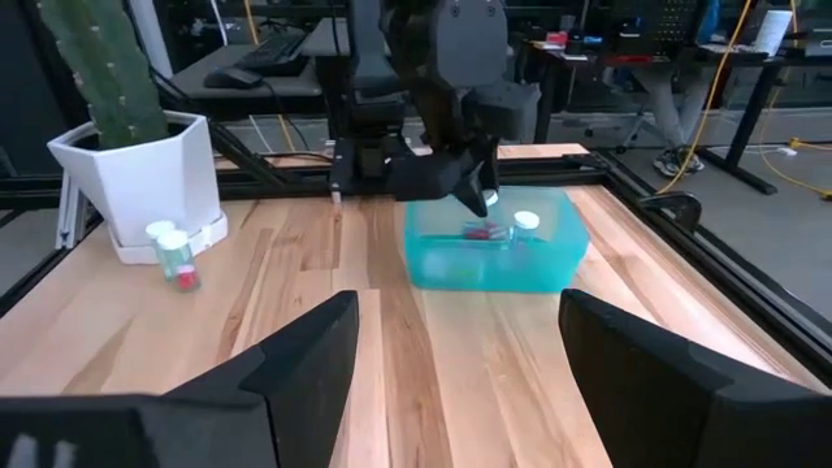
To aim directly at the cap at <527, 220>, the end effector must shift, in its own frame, down.
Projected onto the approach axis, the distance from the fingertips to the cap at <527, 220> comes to 31.7 centimetres.
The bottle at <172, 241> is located 38.3 centimetres from the end effector's fingertips.
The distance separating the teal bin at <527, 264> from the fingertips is 31.8 centimetres.
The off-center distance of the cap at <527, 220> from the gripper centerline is 9.5 centimetres to the right.
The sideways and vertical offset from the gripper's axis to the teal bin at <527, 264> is 9.0 centimetres to the right and 11.8 centimetres down.
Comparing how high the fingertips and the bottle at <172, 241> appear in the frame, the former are lower.
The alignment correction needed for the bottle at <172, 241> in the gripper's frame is 25.2 centimetres to the left and 9.0 centimetres down.
